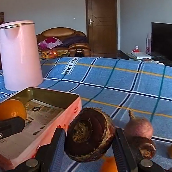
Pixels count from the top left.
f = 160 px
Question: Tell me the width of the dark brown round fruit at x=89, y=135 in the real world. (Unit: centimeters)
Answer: 4.1 cm.

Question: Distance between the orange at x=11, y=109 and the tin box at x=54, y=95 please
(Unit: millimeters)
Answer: 189 mm.

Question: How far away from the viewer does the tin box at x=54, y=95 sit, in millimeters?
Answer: 358 mm.

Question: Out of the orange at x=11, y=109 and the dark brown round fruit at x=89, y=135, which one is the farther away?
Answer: The orange.

